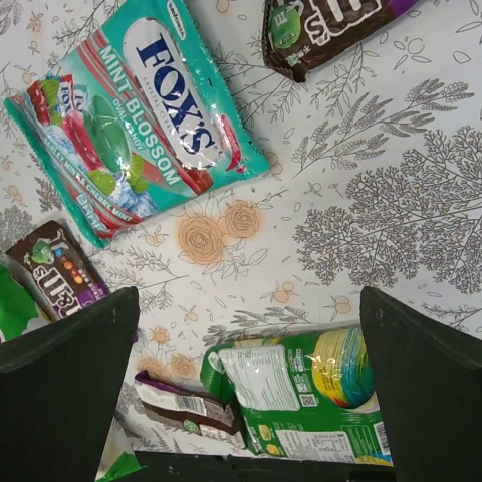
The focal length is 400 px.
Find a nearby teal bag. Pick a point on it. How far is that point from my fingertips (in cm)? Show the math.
Where the fingertips would meet: at (247, 296), depth ≈ 14.9 cm
Nearby teal bag: at (136, 121), depth ≈ 26.3 cm
Ahead = object depth - fingertip depth = 26.3 - 14.9 = 11.4 cm
Right of the fingertips ≈ -7.6 cm
Down from the fingertips ≈ -10.2 cm
Straight-line distance = sqrt(ahead^2 + right^2 + down^2) = sqrt(11.4^2 + (-7.6)^2 + (-10.2)^2) = 17.1 cm
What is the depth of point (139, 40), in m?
0.247
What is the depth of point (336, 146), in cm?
24.8
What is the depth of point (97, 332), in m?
0.110
